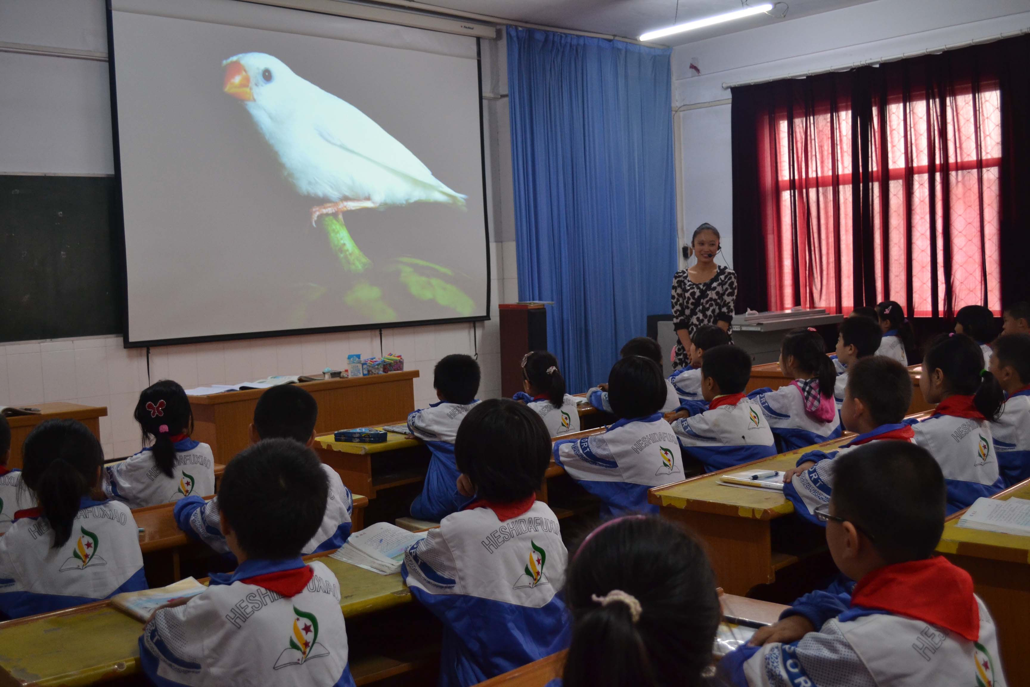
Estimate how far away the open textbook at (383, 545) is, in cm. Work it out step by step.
Opposite edges: (331, 556), (425, 532)
Actual span ≈ 22.5 cm
Span in the image = √((425 - 331)² + (556 - 532)²) = 97 px
Focal length ≈ 850 px
Distance from the camera = focal length × actual span / span in the image = 850 × 22.5 / 97 = 197.2 cm
